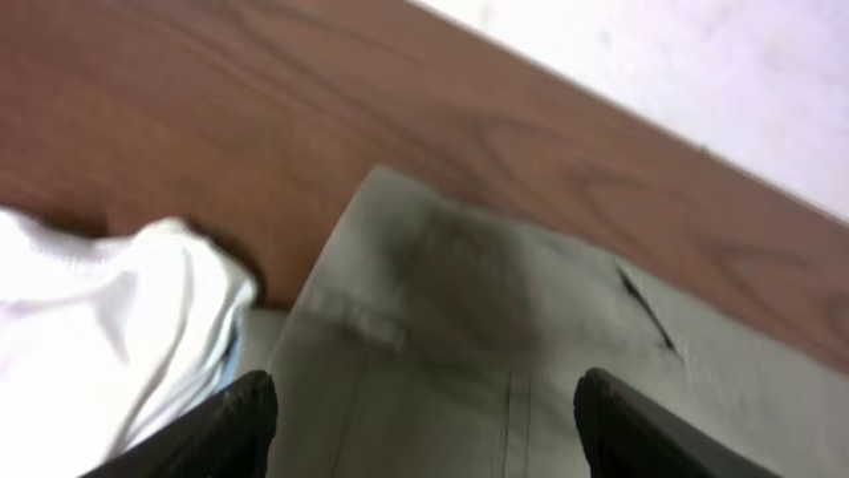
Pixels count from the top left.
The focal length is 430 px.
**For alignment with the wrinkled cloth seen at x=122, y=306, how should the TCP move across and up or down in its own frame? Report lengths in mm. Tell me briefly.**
Move 119 mm to the left and 25 mm down.

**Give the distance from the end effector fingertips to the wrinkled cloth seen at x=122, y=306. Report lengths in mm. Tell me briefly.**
Distance is 139 mm.

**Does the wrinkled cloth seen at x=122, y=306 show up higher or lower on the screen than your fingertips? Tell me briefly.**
In the image, the wrinkled cloth seen at x=122, y=306 appears higher than the fingertips.

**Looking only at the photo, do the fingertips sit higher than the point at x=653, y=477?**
Yes.

